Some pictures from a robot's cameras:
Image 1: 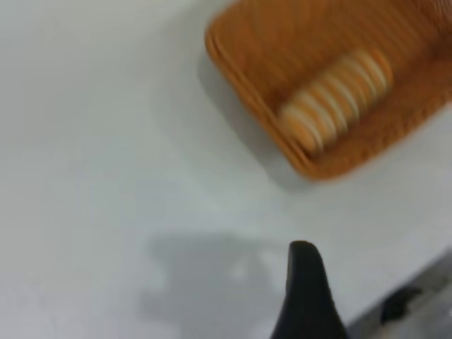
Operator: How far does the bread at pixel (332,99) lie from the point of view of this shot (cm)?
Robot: approximately 44.0 centimetres
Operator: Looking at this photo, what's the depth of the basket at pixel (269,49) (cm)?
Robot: approximately 49.5 centimetres
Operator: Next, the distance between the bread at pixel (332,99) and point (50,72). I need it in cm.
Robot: approximately 31.2 centimetres
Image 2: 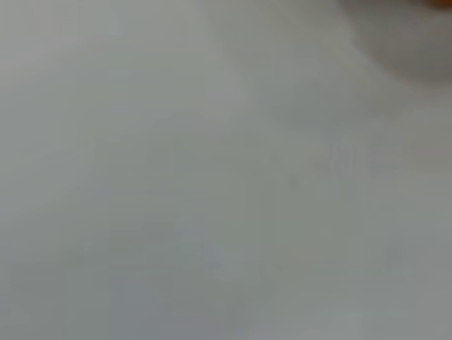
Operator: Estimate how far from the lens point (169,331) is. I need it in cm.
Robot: approximately 43.1 centimetres
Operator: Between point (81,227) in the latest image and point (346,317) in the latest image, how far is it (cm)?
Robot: approximately 13.0 centimetres
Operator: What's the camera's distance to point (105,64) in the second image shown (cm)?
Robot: approximately 49.5 centimetres
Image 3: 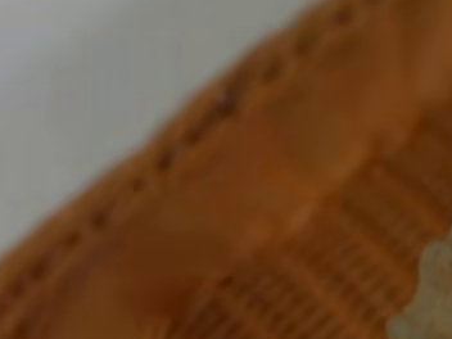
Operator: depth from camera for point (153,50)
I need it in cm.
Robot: approximately 31.4 centimetres
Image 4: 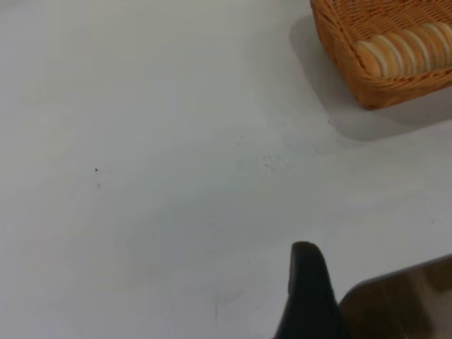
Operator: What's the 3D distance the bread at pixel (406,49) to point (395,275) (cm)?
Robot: approximately 23.9 centimetres
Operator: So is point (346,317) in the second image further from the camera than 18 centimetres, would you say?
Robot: yes
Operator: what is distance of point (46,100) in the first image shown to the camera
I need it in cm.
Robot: approximately 48.6 centimetres
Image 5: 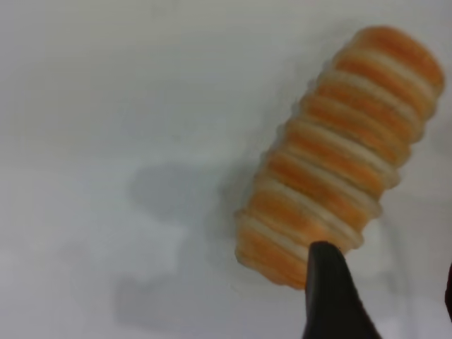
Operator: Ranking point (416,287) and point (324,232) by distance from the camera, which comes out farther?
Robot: point (416,287)
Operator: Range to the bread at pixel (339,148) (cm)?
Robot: approximately 21.2 centimetres
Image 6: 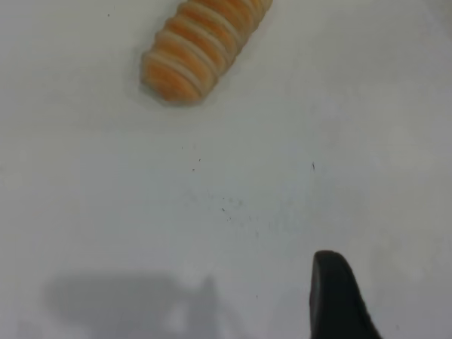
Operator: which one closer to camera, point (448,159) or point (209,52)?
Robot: point (209,52)
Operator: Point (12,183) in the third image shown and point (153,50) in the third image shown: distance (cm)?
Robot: approximately 7.3 centimetres
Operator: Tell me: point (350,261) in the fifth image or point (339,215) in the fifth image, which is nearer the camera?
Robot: point (339,215) in the fifth image
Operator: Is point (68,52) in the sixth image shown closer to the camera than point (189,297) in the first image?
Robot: yes
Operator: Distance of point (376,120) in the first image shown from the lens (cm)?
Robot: approximately 44.5 centimetres
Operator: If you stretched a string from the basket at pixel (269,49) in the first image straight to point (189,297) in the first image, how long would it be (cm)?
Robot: approximately 28.9 centimetres
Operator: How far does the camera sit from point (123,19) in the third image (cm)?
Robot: approximately 31.7 centimetres
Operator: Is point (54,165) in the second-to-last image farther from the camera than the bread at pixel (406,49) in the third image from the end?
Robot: no
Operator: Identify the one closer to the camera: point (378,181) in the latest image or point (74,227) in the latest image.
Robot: point (74,227) in the latest image
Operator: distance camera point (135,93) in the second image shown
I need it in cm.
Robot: approximately 48.7 centimetres
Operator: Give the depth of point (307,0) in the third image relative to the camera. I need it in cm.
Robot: approximately 31.8 centimetres
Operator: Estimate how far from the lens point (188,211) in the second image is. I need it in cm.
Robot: approximately 45.7 centimetres
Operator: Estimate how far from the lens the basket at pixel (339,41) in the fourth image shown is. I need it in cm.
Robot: approximately 45.3 centimetres
